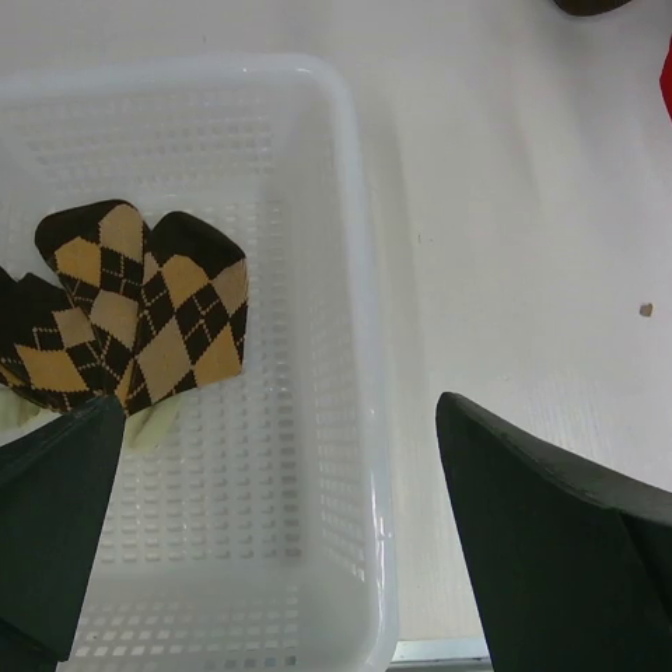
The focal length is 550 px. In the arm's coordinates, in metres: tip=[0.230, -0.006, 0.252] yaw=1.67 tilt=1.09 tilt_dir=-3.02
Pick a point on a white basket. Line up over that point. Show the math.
White basket: at (245, 559)
Going straight down, the gripper lands at: (299, 437)
Offset right in the image ≈ -0.037 m
Offset up in the image ≈ -0.082 m
Image right, in the arm's axes = (cos(yaw), sin(yaw)) = (cos(1.67), sin(1.67)) = (-0.099, 0.995)
Image up, in the arm's axes = (-sin(yaw), cos(yaw)) = (-0.995, -0.099)
Move = offset right × image right + offset up × image up = -0.037 × (-0.099, 0.995) + (-0.082) × (-0.995, -0.099) = (0.085, -0.029) m
Goal = tip + move = (0.230, -0.006) + (0.085, -0.029) = (0.315, -0.035) m
Distance to move = √(0.085² + (-0.029)²) = 0.090 m
Lined up to begin with (within 0.02 m)? 0.090 ≥ 0.02, so no
